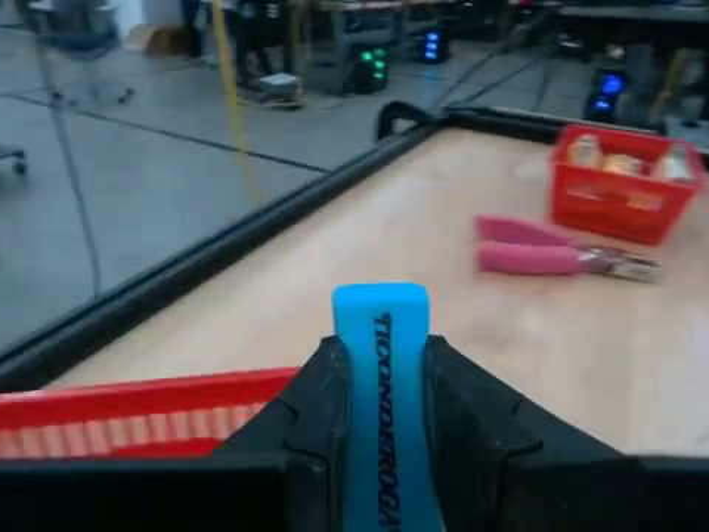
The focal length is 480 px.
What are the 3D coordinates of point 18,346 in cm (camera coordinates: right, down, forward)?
(-16.8, 4.0, 23.0)

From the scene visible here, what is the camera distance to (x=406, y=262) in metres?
0.353

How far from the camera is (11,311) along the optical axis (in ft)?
5.254

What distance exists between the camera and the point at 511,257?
34.1cm

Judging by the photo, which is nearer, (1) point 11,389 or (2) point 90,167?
(1) point 11,389

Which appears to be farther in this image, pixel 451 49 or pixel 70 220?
pixel 451 49

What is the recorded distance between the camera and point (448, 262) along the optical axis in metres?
0.356

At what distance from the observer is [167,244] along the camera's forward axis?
2.060 m

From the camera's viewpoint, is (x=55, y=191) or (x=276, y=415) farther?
(x=55, y=191)

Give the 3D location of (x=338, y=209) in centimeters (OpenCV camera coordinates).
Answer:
(-1.4, -5.1, 42.8)

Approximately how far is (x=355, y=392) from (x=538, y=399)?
17.9cm

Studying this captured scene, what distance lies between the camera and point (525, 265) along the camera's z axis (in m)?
0.342

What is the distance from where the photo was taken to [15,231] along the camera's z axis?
208.2 cm

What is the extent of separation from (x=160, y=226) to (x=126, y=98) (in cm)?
253.4

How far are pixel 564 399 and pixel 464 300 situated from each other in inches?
3.58

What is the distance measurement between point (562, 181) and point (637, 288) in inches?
4.29

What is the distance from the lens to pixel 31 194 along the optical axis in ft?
7.995

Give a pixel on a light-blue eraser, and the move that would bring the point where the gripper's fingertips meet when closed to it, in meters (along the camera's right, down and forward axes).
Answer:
(378,333), offset (-0.001, -0.007, -0.013)
